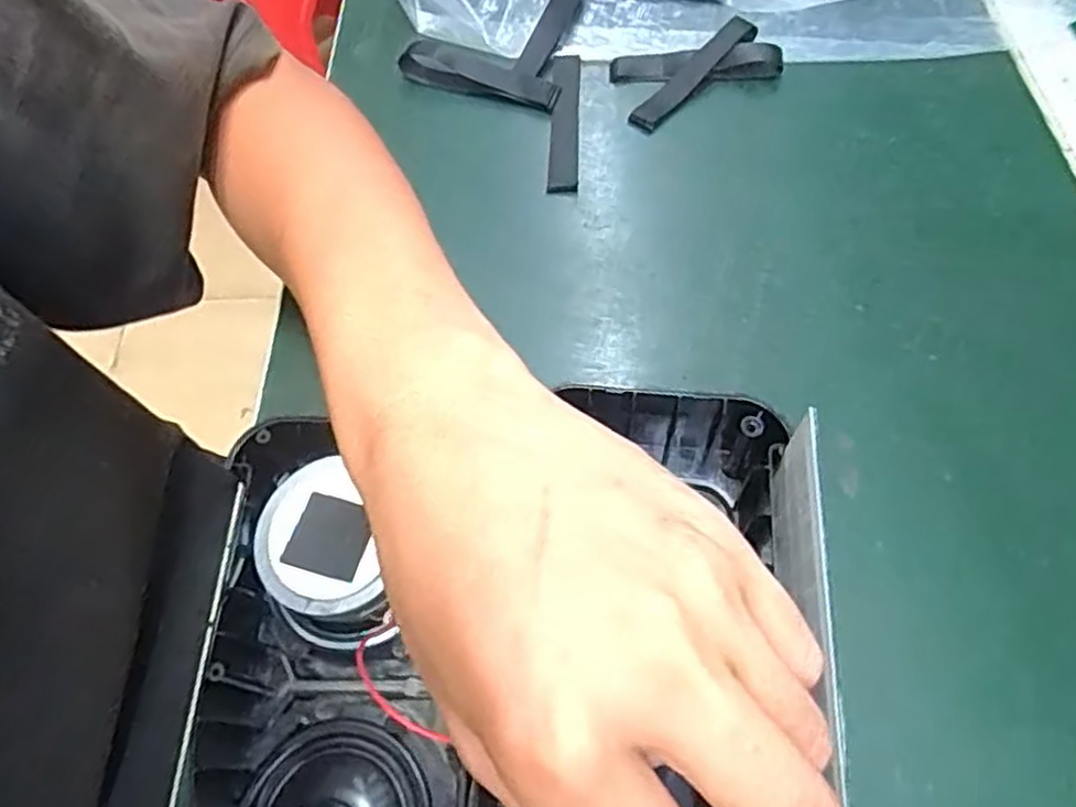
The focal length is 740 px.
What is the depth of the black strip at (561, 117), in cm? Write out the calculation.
Opposite edges: (566, 56), (562, 195)
Actual size ≈ 7.6 cm
Size in pixels = √((566 - 562)² + (195 - 56)²) = 139 px
Distance = focal length · actual size / size in pixels = 740 · 7.6 / 139 = 40.5 cm
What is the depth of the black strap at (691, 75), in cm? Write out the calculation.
Opposite edges: (636, 129), (748, 22)
Actual size ≈ 8.6 cm
Size in pixels = √((748 - 636)² + (129 - 22)²) = 155 px
Distance = focal length · actual size / size in pixels = 740 · 8.6 / 155 = 41.1 cm
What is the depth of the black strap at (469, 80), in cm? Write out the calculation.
Opposite edges: (399, 57), (558, 94)
Actual size ≈ 9.3 cm
Size in pixels = √((558 - 399)² + (94 - 57)²) = 163 px
Distance = focal length · actual size / size in pixels = 740 · 9.3 / 163 = 42.2 cm
